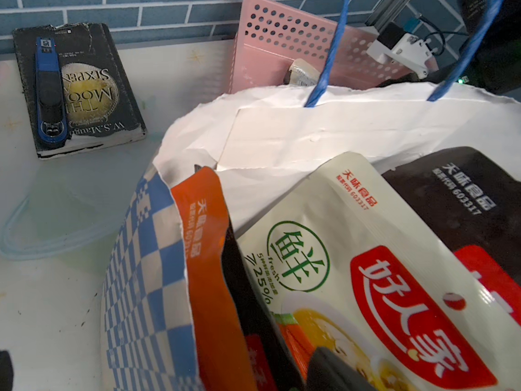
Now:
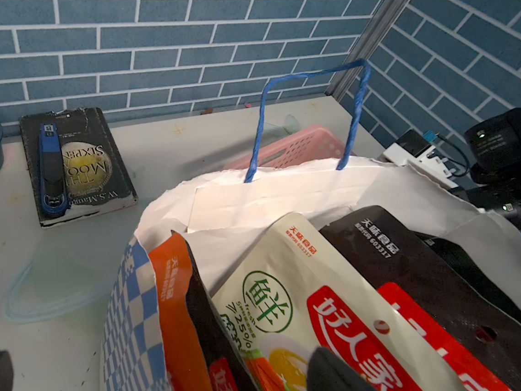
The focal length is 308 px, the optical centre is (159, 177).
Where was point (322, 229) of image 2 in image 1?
[386, 174]
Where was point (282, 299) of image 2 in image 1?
[318, 256]
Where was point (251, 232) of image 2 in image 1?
[293, 175]
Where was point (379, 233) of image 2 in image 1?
[468, 183]
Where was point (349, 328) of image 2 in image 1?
[404, 297]
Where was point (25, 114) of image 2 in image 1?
[19, 26]
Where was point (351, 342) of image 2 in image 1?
[404, 312]
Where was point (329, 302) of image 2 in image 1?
[383, 265]
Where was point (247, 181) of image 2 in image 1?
[308, 105]
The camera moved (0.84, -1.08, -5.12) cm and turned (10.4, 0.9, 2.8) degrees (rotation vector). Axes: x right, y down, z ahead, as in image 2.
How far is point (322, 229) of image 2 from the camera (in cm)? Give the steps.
Match in image 1: (386, 174)
Lens distortion: small
Corrected for the turn = (386, 174) rotated by (-10.4, -0.9, -2.8) degrees = (382, 219)
Shift in x = 382 - 322 = 60 px
Pixels from centre = 382 - 159 = 223 px
Depth = (focal length × move right - pixels from centre × move ahead) / shift = (308 × 0.84 - 223 × (-5.12)) / 60 = (258.72 - (-1141.76)) / 60 = 1400.48 / 60 = 23.3 cm
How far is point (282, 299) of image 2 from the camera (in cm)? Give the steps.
Match in image 1: (318, 256)
Lens distortion: small, but non-square pixels can throw off triangulation
Estimated depth ≈ 25.2 cm
